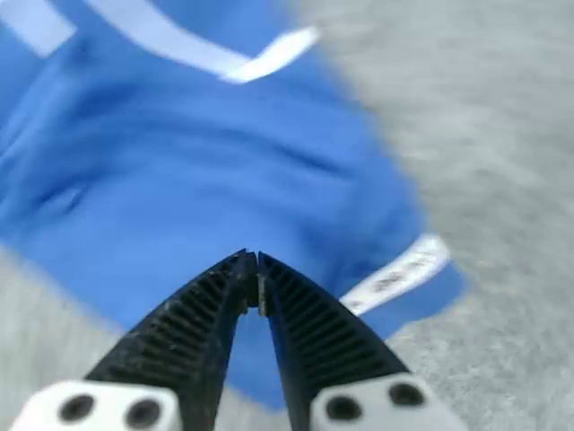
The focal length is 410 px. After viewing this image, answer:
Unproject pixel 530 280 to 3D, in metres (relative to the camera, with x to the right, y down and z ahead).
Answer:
(0.105, 0.030, 0.173)

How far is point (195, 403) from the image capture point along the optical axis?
3.21 inches

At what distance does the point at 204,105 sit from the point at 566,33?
4.91 inches

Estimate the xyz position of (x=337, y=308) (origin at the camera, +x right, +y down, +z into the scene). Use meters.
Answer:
(0.014, 0.025, 0.104)

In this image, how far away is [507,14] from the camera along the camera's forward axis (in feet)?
0.438

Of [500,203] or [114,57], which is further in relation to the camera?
[500,203]

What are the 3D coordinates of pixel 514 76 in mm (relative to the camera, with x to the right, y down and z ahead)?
(80, -46, 141)

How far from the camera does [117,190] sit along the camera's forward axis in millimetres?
152

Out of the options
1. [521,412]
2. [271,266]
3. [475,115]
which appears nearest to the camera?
[271,266]

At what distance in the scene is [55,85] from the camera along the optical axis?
0.138 m

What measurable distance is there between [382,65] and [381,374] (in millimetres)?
107

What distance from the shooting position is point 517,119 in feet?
0.480

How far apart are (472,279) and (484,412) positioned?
84 millimetres

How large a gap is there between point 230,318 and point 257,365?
0.089 meters

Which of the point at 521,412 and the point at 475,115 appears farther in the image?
the point at 521,412

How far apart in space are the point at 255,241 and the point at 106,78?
0.077m

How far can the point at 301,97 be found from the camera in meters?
0.145

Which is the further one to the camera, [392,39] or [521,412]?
[521,412]

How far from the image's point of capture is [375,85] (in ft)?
0.486

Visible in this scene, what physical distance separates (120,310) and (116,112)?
0.081m

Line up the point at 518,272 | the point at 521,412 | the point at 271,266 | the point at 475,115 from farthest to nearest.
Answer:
1. the point at 521,412
2. the point at 518,272
3. the point at 475,115
4. the point at 271,266

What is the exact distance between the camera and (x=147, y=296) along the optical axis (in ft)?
0.545

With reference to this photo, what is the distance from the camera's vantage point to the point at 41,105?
0.140m
